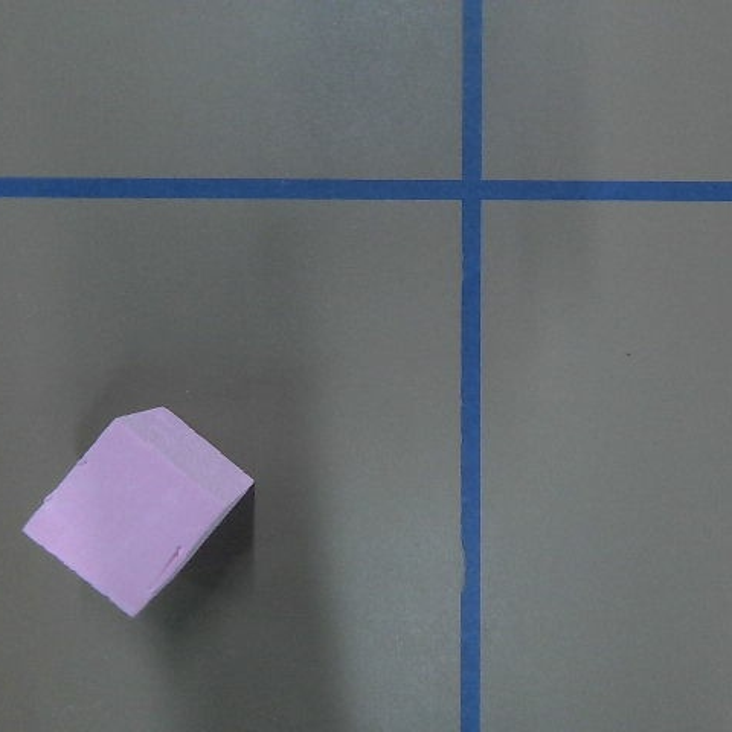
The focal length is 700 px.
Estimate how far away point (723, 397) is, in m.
0.361
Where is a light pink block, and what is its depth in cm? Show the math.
Pixel: (151, 488)
Endpoints: (78, 574), (196, 435)
Size in the image = √((196 - 78)² + (574 - 435)²) = 182 px
True size ≈ 8.0 cm
Depth = focal length · true size / size in the image = 700 · 8.0 / 182 = 30.8 cm
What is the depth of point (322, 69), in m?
0.352
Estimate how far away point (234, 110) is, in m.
0.352
